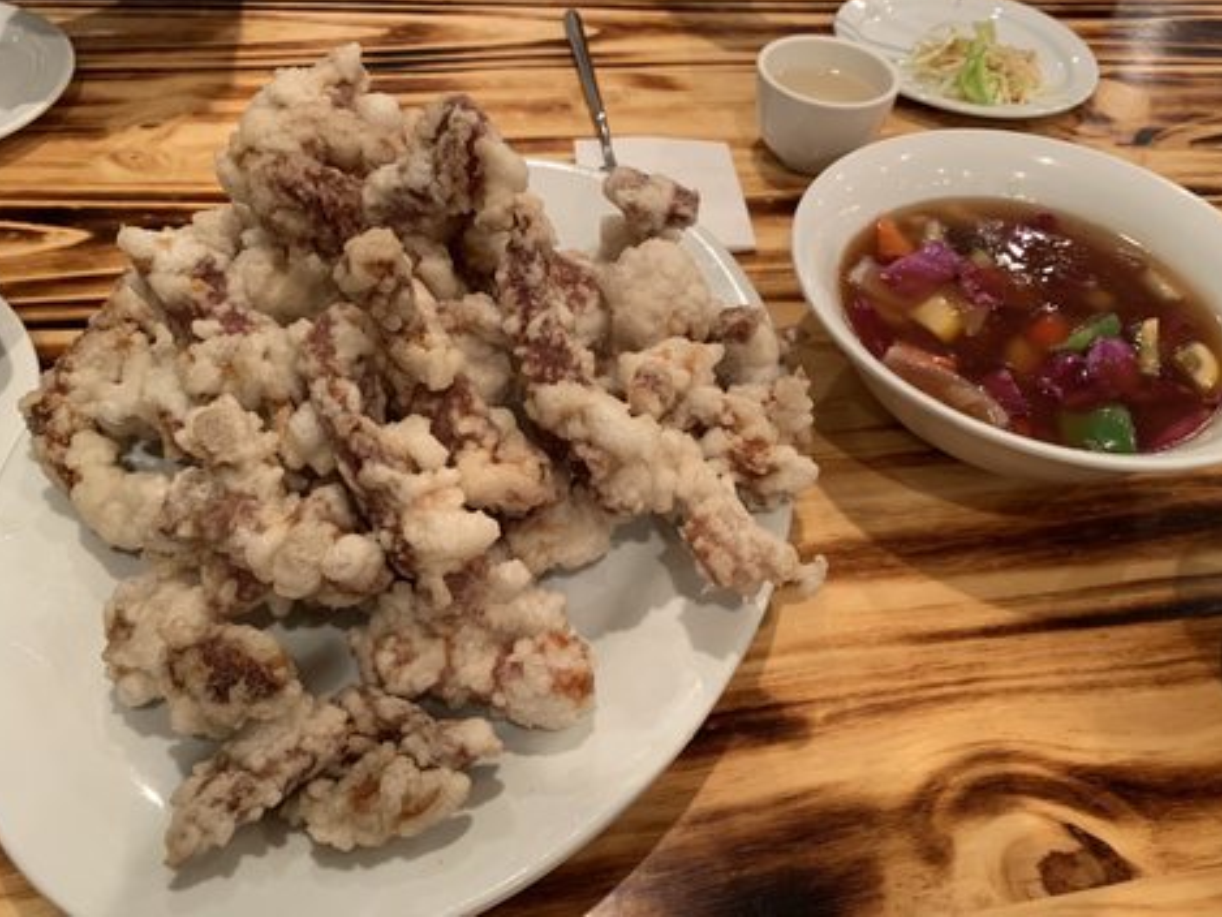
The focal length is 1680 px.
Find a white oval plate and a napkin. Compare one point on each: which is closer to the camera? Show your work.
White oval plate: at (962, 11), depth ≈ 89.8 cm
Napkin: at (689, 173), depth ≈ 75.0 cm
Comparison: 75.0 < 89.8
Closer: napkin
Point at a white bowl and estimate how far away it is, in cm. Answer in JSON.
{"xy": [1106, 204], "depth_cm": 69.9}
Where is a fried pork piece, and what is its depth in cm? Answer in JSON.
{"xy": [332, 775], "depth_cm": 50.2}
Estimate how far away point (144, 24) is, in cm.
80.3
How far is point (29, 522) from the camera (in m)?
0.544
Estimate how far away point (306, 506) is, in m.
0.517
